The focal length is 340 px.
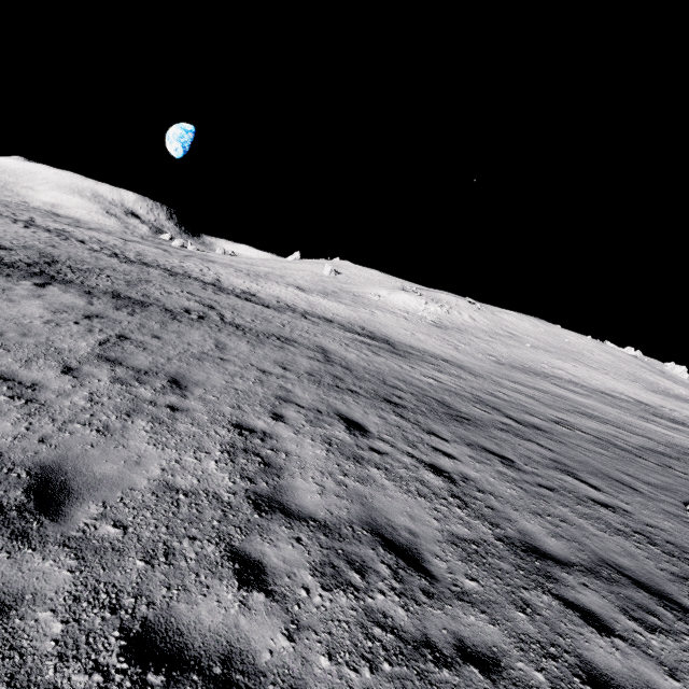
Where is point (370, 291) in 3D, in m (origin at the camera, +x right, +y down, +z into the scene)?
(4.48, -9.05, 58.50)

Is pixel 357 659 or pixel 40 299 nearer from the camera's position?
pixel 357 659

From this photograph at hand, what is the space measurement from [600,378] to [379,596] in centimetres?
4697

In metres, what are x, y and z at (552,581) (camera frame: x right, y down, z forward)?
(2.84, 3.23, 4.69)

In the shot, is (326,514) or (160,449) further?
(160,449)

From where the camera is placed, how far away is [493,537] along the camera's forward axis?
538cm

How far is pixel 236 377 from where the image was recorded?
9.29 m

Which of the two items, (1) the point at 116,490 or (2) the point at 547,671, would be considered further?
(1) the point at 116,490

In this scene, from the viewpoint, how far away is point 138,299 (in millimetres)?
15562

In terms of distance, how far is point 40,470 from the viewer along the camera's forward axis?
407 cm

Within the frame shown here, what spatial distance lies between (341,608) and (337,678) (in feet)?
2.11

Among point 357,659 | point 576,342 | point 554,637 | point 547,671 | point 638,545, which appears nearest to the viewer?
point 357,659

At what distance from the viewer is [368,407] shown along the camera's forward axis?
10039 mm

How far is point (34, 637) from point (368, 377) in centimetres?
1183

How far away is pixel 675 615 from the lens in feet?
15.5

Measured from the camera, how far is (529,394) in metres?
22.0

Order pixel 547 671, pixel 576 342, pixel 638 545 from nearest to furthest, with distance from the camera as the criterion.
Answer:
pixel 547 671 → pixel 638 545 → pixel 576 342

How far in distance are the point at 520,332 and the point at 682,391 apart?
23.3m

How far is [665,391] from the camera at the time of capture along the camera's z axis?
44.2m

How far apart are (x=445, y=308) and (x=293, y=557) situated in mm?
51794

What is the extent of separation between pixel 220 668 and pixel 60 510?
93.1 inches

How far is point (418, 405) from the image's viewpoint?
1188cm

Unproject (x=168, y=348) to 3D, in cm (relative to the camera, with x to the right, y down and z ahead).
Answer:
(-515, 11, 1007)
